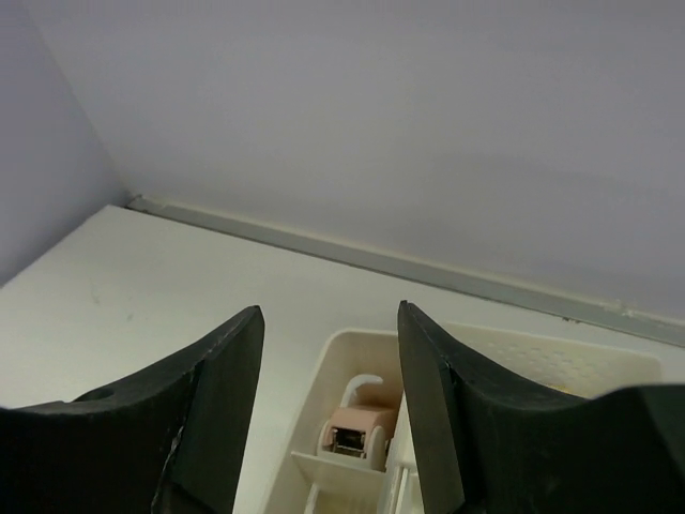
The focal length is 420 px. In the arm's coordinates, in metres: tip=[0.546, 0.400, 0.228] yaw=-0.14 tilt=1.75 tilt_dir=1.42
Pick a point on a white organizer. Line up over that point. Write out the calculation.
White organizer: pixel (313, 484)
Going straight down, the gripper lands at: (352, 425)
Error right in the image ~ -0.018 m
Error up in the image ~ -0.024 m
Image right, in the arm's axes = (cos(yaw), sin(yaw)) = (cos(-0.14), sin(-0.14)) = (0.990, -0.140)
Image up, in the arm's axes = (-sin(yaw), cos(yaw)) = (0.140, 0.990)
Move = error right * image right + error up * image up = -0.018 * (0.990, -0.140) + (-0.024) * (0.140, 0.990) = (-0.021, -0.021) m
Goal = tip + move = (0.546, 0.400) + (-0.021, -0.021) = (0.525, 0.379) m
Length of the move = sqrt((-0.021)**2 + (-0.021)**2) = 0.030 m
Lined up to begin with (within 0.02 m)? 0.030 >= 0.02, so no
